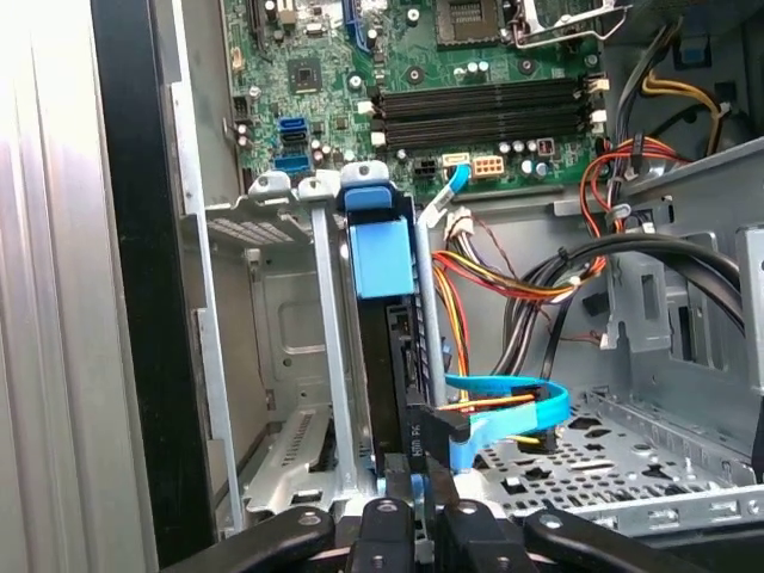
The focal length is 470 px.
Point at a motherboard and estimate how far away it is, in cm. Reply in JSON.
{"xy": [423, 86], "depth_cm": 31.1}
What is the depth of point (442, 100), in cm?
30.7
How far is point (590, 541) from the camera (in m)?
0.099
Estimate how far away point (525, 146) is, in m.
0.308
